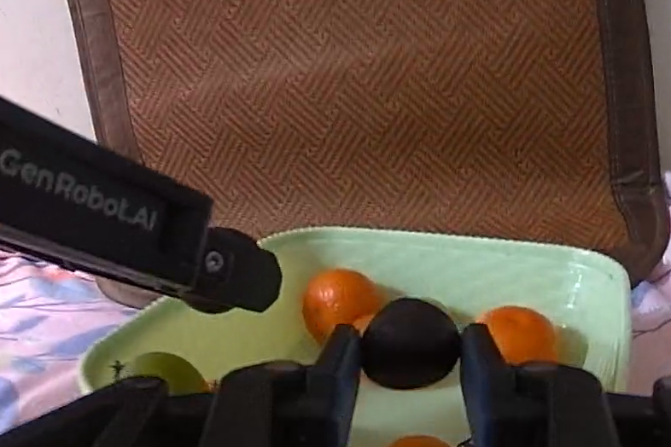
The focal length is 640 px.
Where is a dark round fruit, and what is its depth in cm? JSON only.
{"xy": [409, 348], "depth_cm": 13.5}
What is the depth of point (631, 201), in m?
0.396
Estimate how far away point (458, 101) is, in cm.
39.1
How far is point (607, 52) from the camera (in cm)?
37.8
